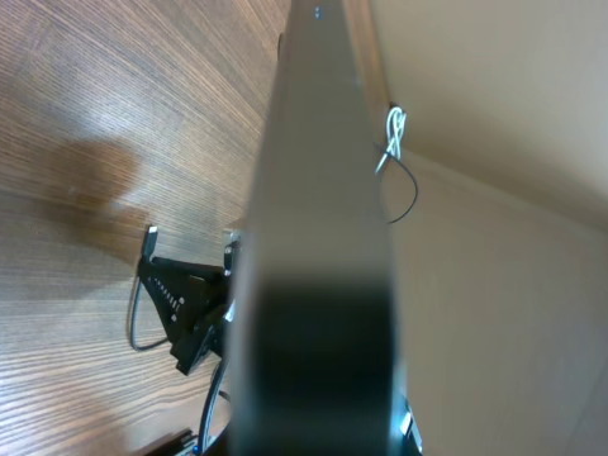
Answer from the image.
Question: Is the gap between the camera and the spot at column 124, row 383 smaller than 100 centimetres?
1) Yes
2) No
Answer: 1)

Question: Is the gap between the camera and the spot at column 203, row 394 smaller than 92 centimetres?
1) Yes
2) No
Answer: 1)

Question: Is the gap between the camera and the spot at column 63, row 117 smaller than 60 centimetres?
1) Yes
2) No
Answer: 1)

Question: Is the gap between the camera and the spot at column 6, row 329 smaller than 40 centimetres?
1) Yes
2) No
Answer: 1)

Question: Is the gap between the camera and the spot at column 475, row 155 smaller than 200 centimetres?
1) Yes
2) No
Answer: 1)

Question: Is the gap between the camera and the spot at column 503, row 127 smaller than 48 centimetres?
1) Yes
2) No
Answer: 2)

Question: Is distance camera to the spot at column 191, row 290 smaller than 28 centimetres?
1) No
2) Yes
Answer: 1)

